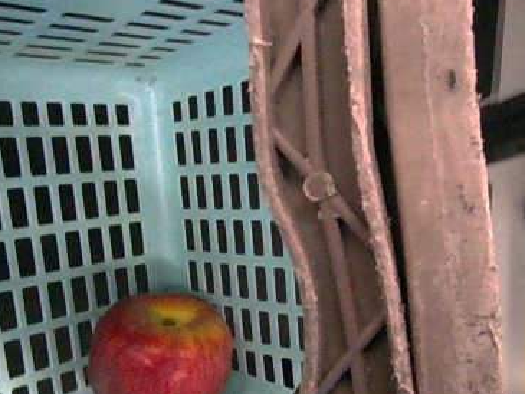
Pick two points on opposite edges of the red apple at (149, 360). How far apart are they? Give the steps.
Real size: about 7.6 cm
Opposite edges: (89, 354), (230, 370)
Size in pixels = sqrt((230 - 89)^2 + (370 - 354)^2) = 142 px
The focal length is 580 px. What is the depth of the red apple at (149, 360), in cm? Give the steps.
Depth = focal length * real size / size in pixels = 580 * 7.6 / 142 = 31.0 cm
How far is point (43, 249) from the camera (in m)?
0.317
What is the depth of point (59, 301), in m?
0.325
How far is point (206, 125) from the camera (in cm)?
32.8
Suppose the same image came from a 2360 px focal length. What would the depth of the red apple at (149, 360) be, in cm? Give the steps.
Depth = focal length * real size / size in pixels = 2360 * 7.6 / 142 = 126.3 cm
